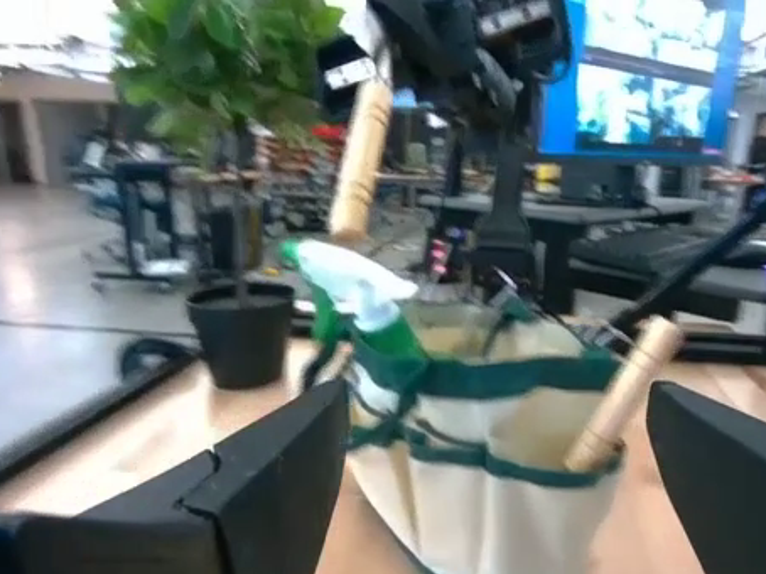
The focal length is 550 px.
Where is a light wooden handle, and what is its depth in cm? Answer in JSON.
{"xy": [366, 137], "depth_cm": 27.8}
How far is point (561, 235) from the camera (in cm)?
96.3
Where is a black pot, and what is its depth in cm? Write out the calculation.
Pixel: (242, 335)
Edge pixels: (198, 336), (289, 336)
Span in pixels = 289 - 198 = 91 px
Physical span ~ 9.0 cm
Depth = focal length * physical span / span in pixels = 550 * 9.0 / 91 = 54.4 cm
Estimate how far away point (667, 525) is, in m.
0.373
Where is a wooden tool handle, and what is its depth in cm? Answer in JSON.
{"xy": [655, 348], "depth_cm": 25.3}
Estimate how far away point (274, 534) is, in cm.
7.1
